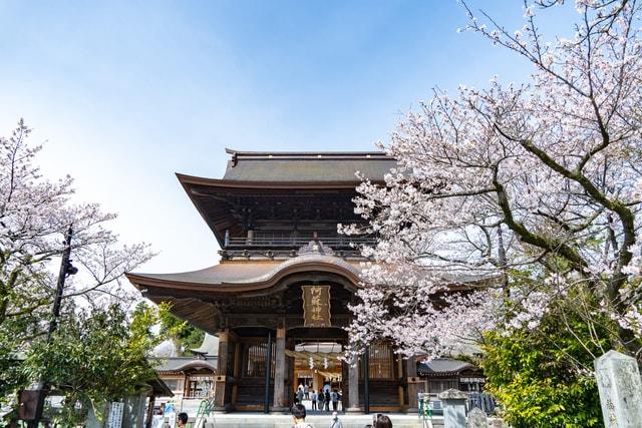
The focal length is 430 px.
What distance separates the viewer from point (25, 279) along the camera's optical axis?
28.6 ft

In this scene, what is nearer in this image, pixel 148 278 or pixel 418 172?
pixel 418 172

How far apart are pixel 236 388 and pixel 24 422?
745 centimetres

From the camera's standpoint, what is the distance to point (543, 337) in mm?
7031

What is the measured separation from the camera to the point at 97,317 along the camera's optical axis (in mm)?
7723

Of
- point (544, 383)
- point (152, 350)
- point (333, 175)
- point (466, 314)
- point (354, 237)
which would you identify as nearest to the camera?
point (544, 383)

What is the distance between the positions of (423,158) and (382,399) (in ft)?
28.6

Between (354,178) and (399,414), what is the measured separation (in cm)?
842

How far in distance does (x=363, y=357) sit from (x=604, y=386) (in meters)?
9.38

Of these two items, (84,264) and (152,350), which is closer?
(152,350)

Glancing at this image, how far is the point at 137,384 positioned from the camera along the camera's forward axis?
784 centimetres

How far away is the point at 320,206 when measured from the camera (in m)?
15.1

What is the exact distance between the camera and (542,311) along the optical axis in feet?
22.9

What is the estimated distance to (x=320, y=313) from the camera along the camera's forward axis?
12711 mm

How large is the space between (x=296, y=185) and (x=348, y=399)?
22.2 ft

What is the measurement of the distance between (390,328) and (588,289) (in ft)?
20.1

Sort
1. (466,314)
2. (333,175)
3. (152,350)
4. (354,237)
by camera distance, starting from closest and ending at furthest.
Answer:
(152,350) → (466,314) → (354,237) → (333,175)

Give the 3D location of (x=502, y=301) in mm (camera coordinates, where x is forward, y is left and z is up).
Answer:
(8859, -3758, -1811)

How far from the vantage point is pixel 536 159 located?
8008mm

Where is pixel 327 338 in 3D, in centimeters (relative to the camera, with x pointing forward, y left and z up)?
(1468, -22, -428)

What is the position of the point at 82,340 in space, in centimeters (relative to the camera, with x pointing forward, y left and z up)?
(724, 404, -214)

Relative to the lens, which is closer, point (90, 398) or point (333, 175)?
point (90, 398)

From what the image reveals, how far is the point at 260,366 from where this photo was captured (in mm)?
14664
